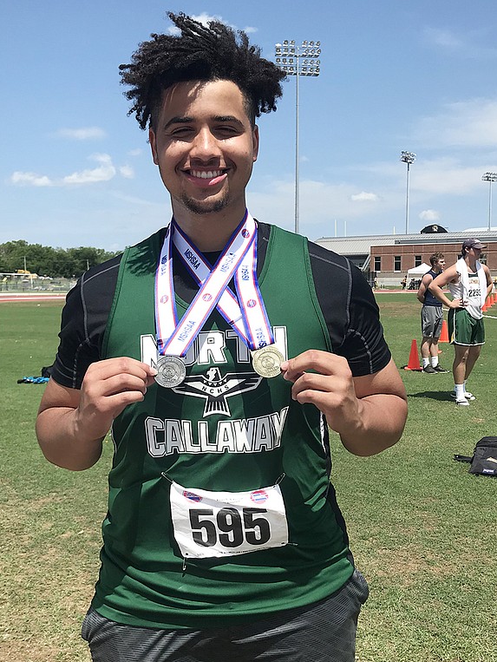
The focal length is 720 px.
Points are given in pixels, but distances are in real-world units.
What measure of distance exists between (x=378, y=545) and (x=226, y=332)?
3.79 meters

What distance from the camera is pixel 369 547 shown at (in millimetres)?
5072

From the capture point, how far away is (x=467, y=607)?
13.6ft

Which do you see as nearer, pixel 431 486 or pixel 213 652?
pixel 213 652

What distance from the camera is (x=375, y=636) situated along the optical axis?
3822mm

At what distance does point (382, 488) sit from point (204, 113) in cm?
516

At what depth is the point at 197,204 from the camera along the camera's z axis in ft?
6.20

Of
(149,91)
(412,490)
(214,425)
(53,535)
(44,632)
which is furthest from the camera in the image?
(412,490)

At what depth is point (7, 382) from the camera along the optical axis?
42.2 ft

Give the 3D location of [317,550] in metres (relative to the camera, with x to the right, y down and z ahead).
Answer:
(0.18, 0.57, 1.84)

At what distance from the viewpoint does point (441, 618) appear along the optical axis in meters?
4.03

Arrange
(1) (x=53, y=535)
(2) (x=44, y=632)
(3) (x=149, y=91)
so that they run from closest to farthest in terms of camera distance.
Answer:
(3) (x=149, y=91), (2) (x=44, y=632), (1) (x=53, y=535)

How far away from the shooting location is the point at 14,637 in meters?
3.82

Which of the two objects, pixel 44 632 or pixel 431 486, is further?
pixel 431 486

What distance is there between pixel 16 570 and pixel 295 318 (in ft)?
12.1

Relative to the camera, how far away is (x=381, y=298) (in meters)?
47.0

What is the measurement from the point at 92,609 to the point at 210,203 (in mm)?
1112

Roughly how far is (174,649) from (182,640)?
3 centimetres

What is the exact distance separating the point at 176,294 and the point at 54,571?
135 inches

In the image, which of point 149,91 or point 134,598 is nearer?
point 134,598

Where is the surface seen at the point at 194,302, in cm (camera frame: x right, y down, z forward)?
(-14, -7, 181)

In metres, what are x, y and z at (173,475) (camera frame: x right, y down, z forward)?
(-0.19, 0.36, 1.77)

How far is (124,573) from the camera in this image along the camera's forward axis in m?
1.80
